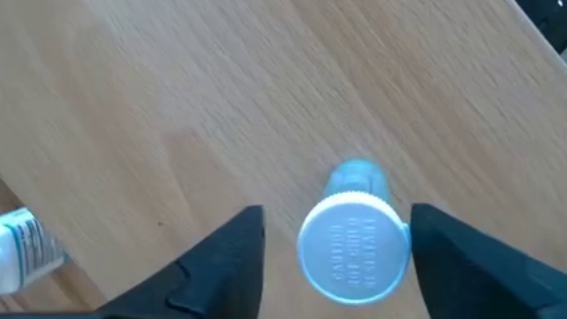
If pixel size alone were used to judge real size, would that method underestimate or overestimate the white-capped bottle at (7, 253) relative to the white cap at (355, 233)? underestimate
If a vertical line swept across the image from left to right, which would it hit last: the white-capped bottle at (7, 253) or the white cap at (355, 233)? the white cap
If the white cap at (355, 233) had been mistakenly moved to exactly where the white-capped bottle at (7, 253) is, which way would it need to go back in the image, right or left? right
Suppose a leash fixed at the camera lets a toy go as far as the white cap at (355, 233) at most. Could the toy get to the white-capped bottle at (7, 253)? no
